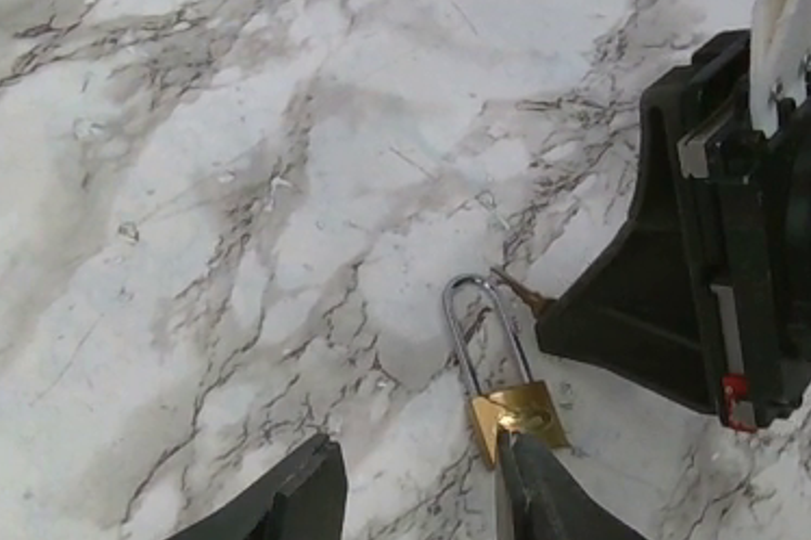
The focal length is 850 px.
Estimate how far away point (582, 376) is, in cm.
32.4
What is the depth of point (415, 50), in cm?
36.2
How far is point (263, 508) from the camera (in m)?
0.104
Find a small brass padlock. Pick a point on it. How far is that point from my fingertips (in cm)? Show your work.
Where the fingertips would meet: at (417, 451), depth ≈ 14.9 cm
Small brass padlock: at (521, 408), depth ≈ 30.1 cm
Forward = object depth - fingertip depth = 30.1 - 14.9 = 15.2 cm
Right of the fingertips ≈ 2.9 cm
Down from the fingertips ≈ 0.4 cm
Total distance = √(forward² + right² + down²) = √(15.2² + 2.9² + 0.4²) = 15.5 cm
